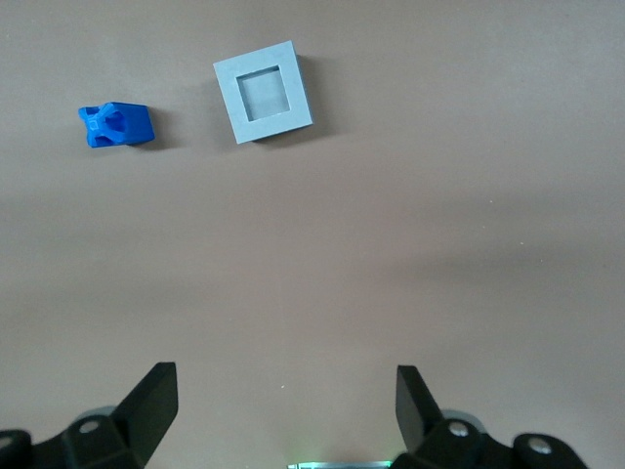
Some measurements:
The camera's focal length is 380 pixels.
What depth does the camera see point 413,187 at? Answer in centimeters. The camera is 52.0 cm from point 413,187.
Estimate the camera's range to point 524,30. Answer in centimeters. Maybe 46.4 cm.
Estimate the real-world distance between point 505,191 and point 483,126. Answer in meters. About 0.094 m apart.
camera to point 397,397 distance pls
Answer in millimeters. Close to 139 mm.
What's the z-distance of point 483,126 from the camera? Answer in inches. That's 19.5 in.
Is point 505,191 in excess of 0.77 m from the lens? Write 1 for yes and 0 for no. 0
